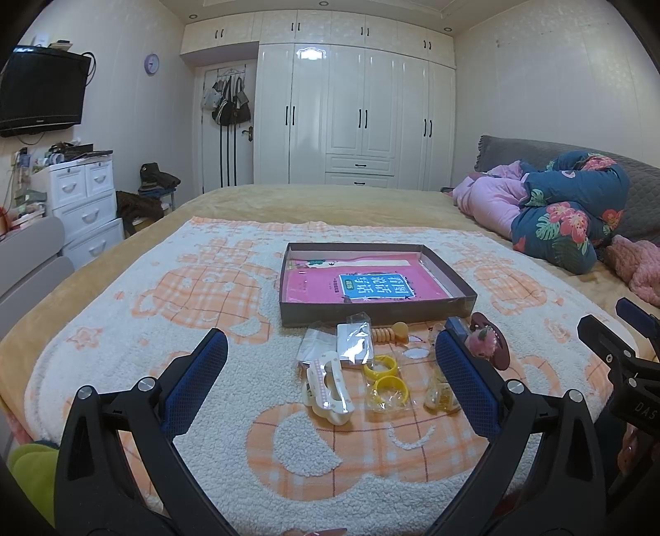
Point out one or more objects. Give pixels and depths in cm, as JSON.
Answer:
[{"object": "white hair clip", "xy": [327, 385], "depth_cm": 21.8}, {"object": "blanket", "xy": [231, 413], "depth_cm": 19.2}, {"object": "shallow box", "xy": [451, 276], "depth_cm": 43.2}]

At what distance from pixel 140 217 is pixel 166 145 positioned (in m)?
1.420

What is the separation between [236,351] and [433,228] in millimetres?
788

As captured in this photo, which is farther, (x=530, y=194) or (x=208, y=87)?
(x=208, y=87)

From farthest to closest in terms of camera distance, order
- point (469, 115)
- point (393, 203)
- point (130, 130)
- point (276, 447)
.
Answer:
point (469, 115), point (130, 130), point (393, 203), point (276, 447)

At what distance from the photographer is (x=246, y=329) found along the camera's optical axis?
31.6 centimetres

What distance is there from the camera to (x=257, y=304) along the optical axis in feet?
1.214

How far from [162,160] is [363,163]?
7.347ft

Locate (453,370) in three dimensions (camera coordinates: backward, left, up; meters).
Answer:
(-0.087, -0.050, -0.043)

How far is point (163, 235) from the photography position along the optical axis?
0.639m

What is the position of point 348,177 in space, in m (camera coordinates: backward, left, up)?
(-2.730, -0.207, 0.947)

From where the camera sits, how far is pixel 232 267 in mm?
471

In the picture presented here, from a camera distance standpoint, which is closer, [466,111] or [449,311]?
[449,311]

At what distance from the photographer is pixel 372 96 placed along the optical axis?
236.3 cm

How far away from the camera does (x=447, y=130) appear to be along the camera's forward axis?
2.552 meters

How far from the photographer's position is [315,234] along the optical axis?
26.37 inches

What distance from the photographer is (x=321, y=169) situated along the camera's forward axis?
8.749 feet

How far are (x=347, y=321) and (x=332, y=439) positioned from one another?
0.156m
